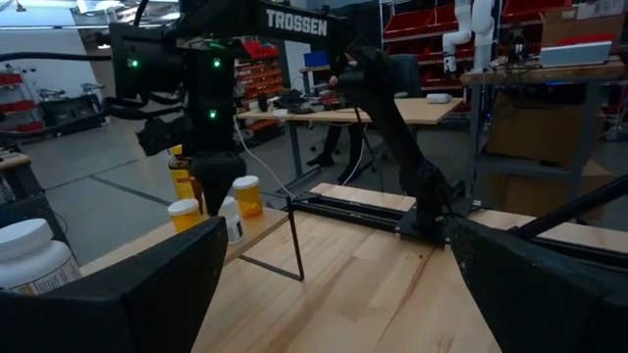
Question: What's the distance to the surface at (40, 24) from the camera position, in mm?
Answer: Close to 4738 mm.

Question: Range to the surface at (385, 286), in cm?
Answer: Looks like 57.8 cm.

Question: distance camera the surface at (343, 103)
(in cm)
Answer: The surface at (343, 103) sits about 270.3 cm away.

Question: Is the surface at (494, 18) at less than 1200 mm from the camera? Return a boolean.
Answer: False

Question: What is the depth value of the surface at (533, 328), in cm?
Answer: Around 7.4 cm.

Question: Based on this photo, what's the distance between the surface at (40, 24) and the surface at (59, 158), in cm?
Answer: Approximately 207.0 cm.

